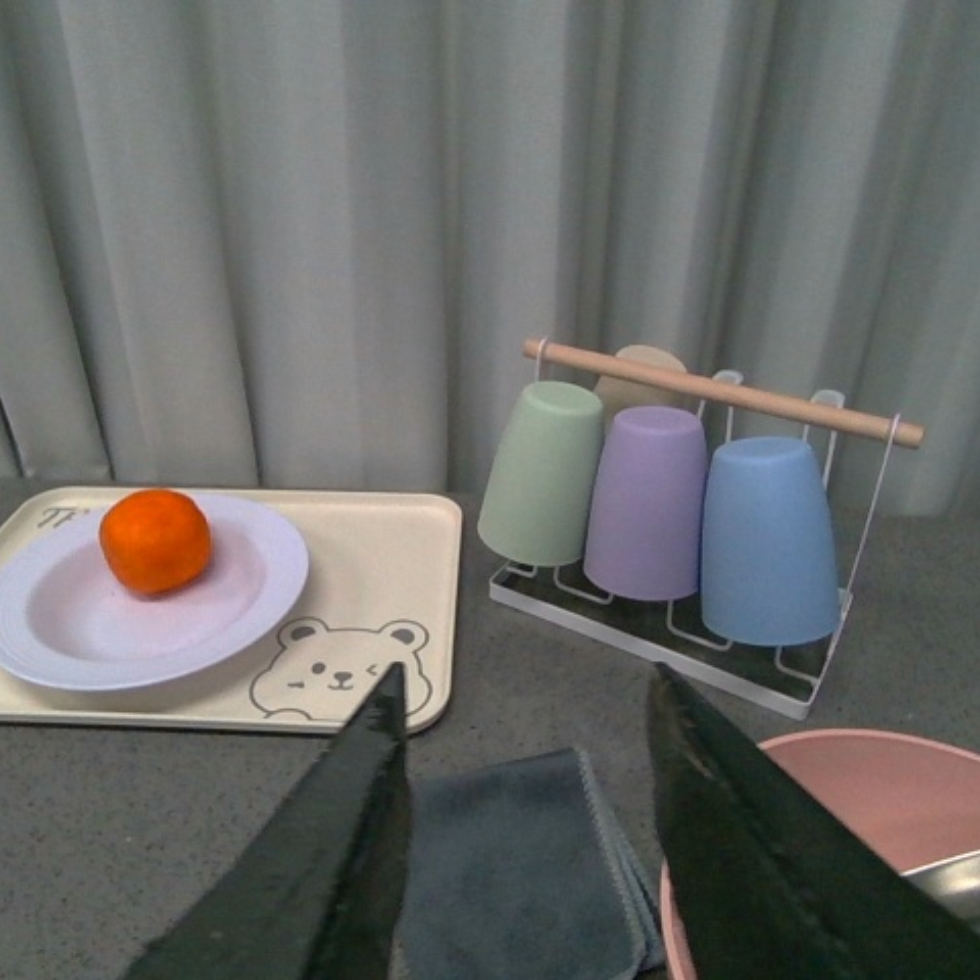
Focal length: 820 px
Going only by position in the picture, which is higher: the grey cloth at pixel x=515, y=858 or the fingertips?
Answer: the fingertips
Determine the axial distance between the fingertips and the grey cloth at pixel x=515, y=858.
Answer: 18.6 cm
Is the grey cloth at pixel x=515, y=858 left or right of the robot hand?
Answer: right
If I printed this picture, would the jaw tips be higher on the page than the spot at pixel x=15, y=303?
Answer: no
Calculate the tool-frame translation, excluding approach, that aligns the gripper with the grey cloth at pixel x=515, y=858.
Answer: right 2.7 cm, then down 28.9 cm
